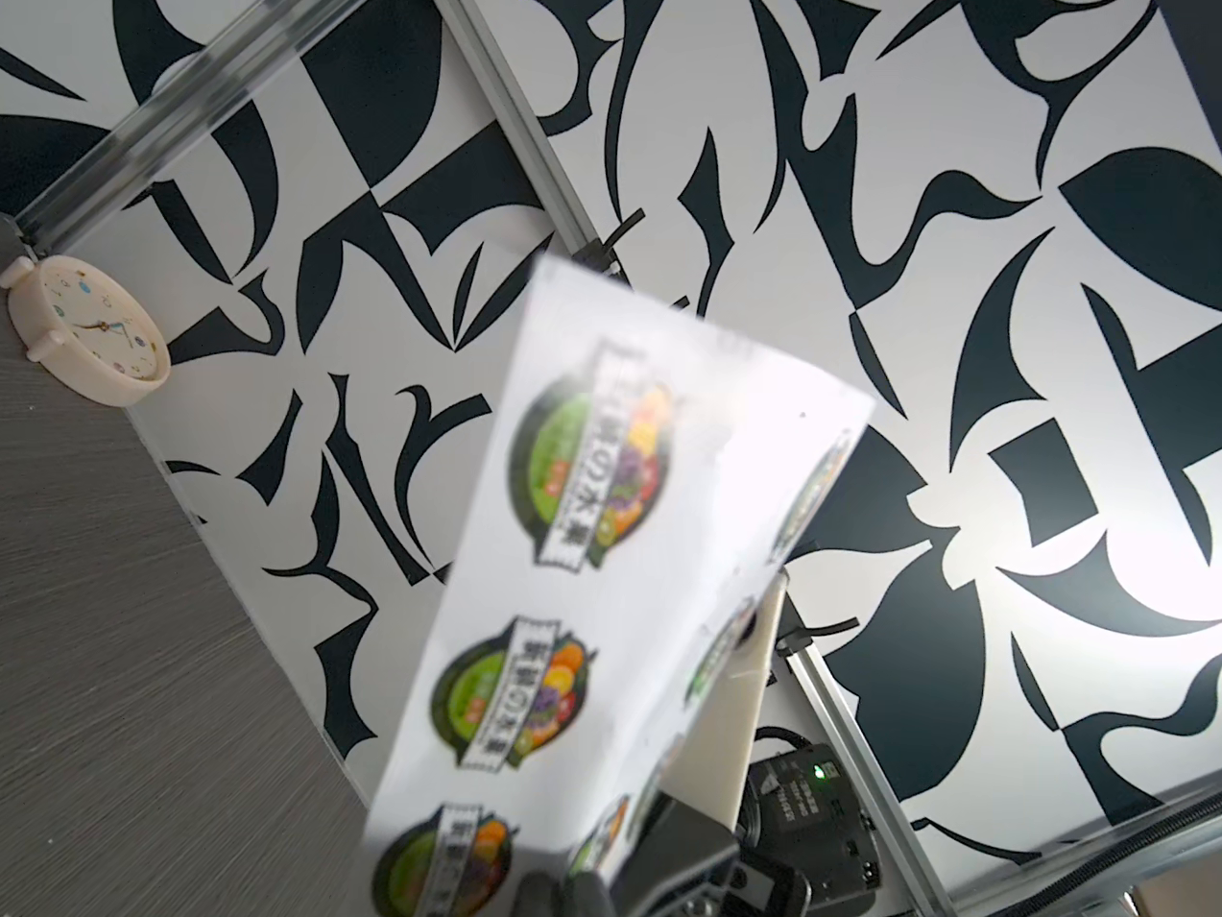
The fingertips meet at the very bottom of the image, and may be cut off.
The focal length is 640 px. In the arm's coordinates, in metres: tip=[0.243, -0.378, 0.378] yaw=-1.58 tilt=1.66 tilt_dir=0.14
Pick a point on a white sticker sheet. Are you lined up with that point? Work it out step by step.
White sticker sheet: pixel (669, 446)
Spot straight below the gripper: below the picture
Offset right in the picture ≈ -0.047 m
Offset up in the picture ≈ -0.003 m
Picture right, in the arm's axes = (cos(yaw), sin(yaw)) = (cos(-1.58), sin(-1.58)) = (-0.009, -1.000)
Picture up, in the arm's axes = (-sin(yaw), cos(yaw)) = (1.000, -0.009)
Move = offset right × picture right + offset up × picture up = -0.047 × (-0.009, -1.000) + (-0.003) × (1.000, -0.009) = (-0.003, 0.047) m
New position = tip + move = (0.243, -0.378) + (-0.003, 0.047) = (0.240, -0.331) m
Distance to move = √((-0.003)² + 0.047²) = 0.047 m
Lined up (within 0.02 m)? 0.047 ≥ 0.02, so no
